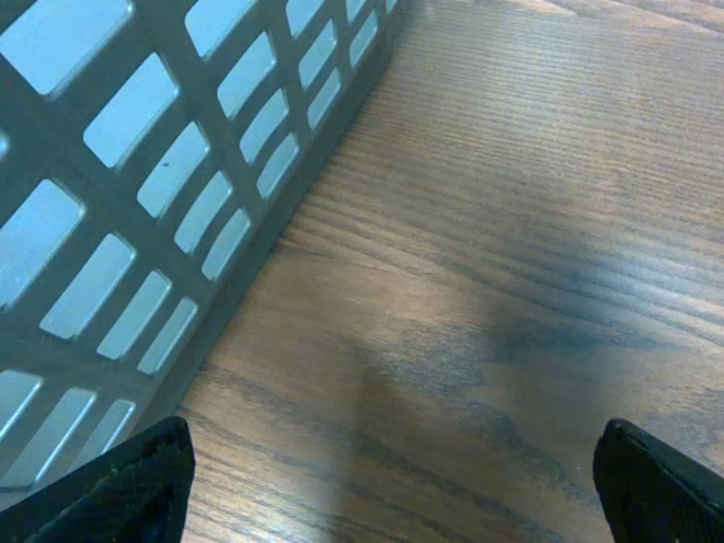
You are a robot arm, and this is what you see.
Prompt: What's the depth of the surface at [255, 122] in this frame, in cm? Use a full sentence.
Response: The distance between the lens and the surface at [255, 122] is 21.0 centimeters.

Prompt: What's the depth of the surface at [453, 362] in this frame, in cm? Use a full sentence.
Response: The distance between the lens and the surface at [453, 362] is 19.1 centimeters.

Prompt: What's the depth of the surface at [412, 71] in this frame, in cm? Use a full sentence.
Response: The distance between the lens and the surface at [412, 71] is 25.9 centimeters.

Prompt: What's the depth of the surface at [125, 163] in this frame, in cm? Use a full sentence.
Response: The distance between the lens and the surface at [125, 163] is 12.5 centimeters.

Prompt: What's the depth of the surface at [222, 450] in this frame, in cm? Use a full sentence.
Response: The distance between the lens and the surface at [222, 450] is 18.9 centimeters.

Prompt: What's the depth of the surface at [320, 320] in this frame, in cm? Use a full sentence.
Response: The distance between the lens and the surface at [320, 320] is 20.6 centimeters.

